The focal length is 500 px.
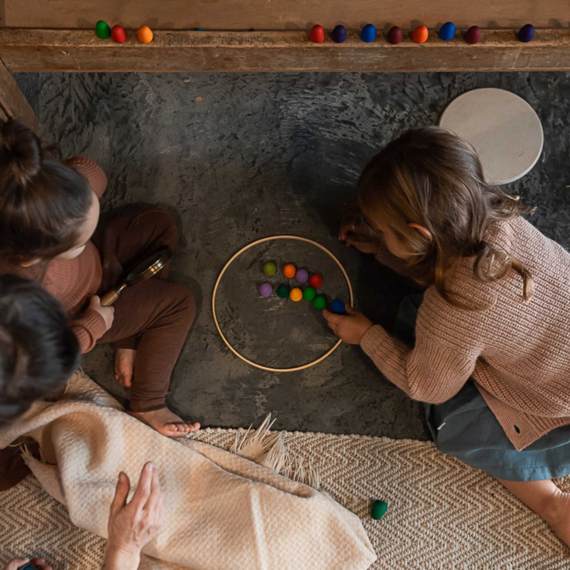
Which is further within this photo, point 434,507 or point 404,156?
point 434,507

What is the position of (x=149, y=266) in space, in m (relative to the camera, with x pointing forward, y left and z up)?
(1.05, 0.28, 0.04)

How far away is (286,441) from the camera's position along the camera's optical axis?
3.74ft

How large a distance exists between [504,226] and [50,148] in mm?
860

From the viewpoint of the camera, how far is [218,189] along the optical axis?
118cm

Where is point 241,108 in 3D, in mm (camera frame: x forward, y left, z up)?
(1190, 103, 418)

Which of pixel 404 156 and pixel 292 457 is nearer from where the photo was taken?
pixel 404 156

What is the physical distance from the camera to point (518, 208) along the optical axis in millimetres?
1039

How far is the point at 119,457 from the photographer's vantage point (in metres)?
1.07

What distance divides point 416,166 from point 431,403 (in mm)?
535

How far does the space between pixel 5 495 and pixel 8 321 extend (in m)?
0.65

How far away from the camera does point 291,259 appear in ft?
3.82

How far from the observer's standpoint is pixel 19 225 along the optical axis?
727 millimetres

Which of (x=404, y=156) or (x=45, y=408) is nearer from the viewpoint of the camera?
(x=404, y=156)

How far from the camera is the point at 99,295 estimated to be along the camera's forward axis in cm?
105

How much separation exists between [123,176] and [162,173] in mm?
90

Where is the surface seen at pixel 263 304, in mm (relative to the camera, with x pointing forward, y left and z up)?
(1159, 49, -45)

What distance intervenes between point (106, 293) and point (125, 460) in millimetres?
358

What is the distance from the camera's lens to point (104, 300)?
1.02 meters

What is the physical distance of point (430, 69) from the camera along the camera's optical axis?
1176 millimetres

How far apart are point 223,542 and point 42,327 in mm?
603
